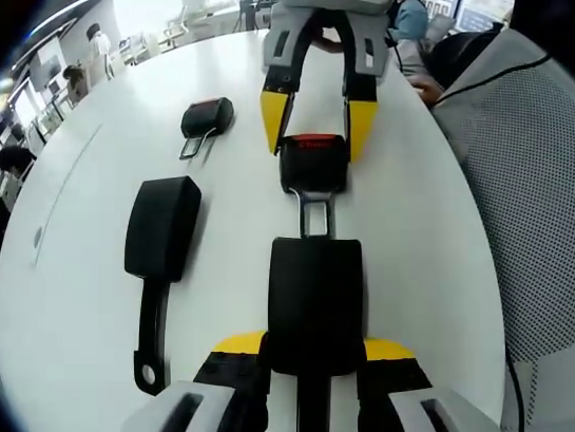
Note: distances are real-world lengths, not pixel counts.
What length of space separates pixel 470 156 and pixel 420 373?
23.9cm

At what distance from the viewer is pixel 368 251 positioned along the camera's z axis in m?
0.144

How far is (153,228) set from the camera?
13.3 centimetres

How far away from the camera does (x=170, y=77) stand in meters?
0.342

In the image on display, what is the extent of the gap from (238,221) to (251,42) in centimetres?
47.6

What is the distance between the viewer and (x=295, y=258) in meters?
0.116

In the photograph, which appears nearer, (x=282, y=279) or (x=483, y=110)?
(x=282, y=279)

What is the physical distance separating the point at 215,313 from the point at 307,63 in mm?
362

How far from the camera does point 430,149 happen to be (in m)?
0.191

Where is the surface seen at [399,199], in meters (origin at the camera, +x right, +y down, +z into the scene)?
(0.089, -0.014, 0.163)

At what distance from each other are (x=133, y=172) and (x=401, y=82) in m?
0.385

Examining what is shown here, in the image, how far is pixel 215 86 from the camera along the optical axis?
0.281 meters

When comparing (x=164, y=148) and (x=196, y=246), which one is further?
(x=164, y=148)

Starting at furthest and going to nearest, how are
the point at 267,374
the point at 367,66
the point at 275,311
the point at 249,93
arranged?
the point at 249,93
the point at 367,66
the point at 275,311
the point at 267,374

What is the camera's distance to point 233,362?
7.2 centimetres

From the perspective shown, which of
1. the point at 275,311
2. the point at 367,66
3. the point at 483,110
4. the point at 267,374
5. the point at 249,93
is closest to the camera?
the point at 267,374

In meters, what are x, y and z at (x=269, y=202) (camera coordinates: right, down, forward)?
(-0.014, -0.010, 0.169)

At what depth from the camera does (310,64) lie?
0.300 metres

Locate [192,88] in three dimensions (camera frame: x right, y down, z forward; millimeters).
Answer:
(-154, -202, 291)

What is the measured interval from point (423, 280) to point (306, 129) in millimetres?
170

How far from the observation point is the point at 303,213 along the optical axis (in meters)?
0.158

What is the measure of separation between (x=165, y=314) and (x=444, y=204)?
0.778 ft

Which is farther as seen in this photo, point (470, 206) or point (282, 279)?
point (470, 206)
